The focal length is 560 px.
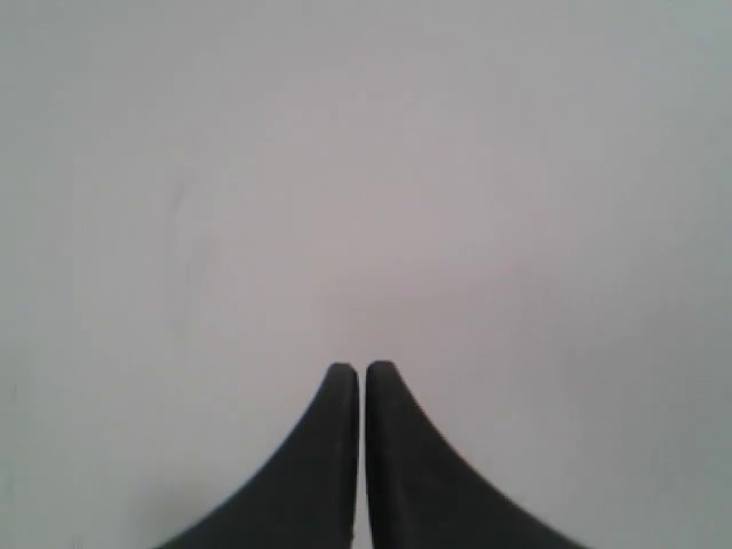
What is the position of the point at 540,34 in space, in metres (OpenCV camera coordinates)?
(0.098, -0.121, 0.317)

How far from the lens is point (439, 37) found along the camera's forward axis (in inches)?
12.68

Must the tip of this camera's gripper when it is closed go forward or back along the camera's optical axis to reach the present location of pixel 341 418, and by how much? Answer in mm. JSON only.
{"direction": "back", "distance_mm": 29}

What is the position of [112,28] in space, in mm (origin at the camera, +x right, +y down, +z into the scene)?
(-150, -134, 340)

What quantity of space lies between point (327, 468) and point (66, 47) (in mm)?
350

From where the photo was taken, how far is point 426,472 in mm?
76

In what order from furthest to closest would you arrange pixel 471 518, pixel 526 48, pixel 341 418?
pixel 526 48, pixel 341 418, pixel 471 518

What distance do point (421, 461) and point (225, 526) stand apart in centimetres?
2.8

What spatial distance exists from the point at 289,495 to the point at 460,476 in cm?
2.3

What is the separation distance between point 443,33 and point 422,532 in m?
0.306

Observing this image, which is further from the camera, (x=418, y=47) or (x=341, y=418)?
(x=418, y=47)

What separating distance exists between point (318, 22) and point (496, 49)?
104 mm

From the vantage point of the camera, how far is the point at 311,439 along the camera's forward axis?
8.4 cm

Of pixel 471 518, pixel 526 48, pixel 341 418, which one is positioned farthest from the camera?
pixel 526 48

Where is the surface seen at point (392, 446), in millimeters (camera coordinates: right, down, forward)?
(4, 28, 83)

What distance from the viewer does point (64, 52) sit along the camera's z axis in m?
0.339

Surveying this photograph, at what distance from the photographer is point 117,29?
33.9 cm

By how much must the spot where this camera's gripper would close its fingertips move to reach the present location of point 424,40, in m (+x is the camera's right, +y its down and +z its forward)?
(0.035, -0.152, 0.202)

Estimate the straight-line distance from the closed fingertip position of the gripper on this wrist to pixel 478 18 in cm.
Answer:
26.9

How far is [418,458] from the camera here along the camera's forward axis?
8.0 cm

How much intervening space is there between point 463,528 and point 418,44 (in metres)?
0.300

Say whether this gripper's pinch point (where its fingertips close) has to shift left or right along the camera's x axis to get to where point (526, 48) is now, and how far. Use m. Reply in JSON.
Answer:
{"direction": "right", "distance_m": 0.091}

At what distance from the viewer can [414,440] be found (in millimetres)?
85

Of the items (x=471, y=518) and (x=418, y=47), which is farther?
(x=418, y=47)

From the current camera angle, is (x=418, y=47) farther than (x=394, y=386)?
Yes

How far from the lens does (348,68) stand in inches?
12.73

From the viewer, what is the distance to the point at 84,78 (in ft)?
1.100
